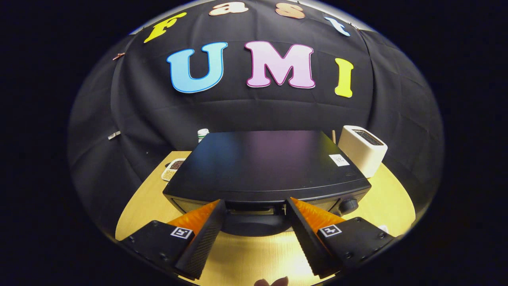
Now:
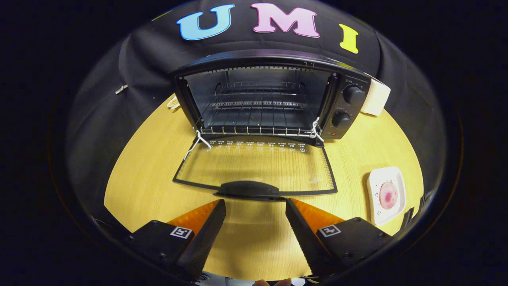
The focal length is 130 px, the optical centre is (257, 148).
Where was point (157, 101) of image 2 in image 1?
[151, 157]
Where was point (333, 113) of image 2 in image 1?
hidden
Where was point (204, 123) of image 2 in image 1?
hidden
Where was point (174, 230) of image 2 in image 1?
on the gripper
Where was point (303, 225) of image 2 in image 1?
on the gripper
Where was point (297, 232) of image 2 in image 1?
on the gripper
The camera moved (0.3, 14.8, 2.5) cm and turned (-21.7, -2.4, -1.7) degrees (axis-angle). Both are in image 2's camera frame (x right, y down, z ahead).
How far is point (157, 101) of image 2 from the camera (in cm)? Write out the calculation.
Same point in image 1: (151, 157)
Lens distortion: too large to triangulate
Depth by eye ≈ 61.5 cm
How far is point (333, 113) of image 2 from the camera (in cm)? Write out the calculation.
Same point in image 1: hidden, so can't triangulate
Depth by eye ≈ 20.0 cm
